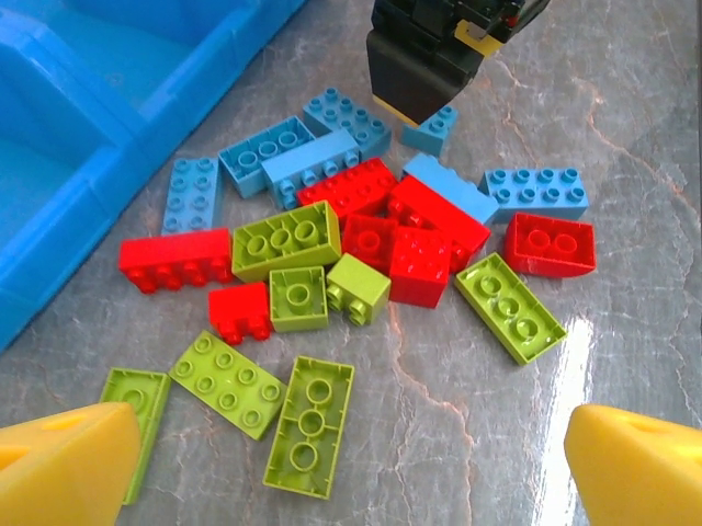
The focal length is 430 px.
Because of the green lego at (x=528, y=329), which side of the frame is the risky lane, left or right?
right
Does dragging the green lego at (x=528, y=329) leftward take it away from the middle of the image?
no
